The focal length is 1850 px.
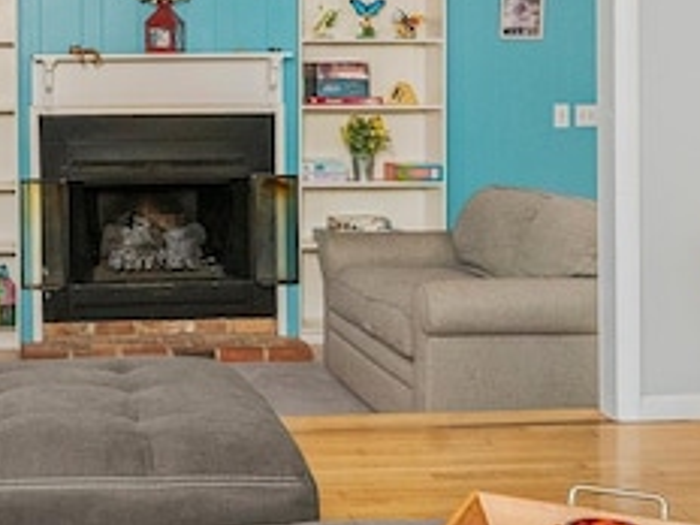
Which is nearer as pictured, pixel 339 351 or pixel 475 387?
pixel 475 387

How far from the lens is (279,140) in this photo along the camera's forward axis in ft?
31.5

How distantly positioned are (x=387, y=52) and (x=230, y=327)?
168cm

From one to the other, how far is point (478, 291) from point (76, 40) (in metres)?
3.75

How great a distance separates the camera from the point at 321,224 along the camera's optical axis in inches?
389

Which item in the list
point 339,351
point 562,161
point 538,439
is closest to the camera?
point 538,439

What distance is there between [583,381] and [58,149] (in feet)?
12.7

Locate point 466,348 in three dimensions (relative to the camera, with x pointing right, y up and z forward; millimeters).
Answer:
(405, -299, 6451)

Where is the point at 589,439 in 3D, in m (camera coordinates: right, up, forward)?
(0.65, -0.48, 5.06)

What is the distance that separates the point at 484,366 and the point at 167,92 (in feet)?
11.7

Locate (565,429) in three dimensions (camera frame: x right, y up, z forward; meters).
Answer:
(0.60, -0.47, 5.19)

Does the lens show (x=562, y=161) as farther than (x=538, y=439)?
Yes

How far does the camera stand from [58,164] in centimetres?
945

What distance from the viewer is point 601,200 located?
5419mm

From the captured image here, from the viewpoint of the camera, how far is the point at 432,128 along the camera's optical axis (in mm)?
9867

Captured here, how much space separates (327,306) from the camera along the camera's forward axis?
8.45 m

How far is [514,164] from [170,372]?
642 cm

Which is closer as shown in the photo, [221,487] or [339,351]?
[221,487]

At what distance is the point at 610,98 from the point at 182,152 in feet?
14.9

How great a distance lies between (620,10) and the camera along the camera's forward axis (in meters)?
5.21

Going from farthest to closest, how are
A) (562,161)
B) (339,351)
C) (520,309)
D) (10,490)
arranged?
(562,161), (339,351), (520,309), (10,490)

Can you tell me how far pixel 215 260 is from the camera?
32.3 feet

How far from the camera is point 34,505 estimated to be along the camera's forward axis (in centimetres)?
292
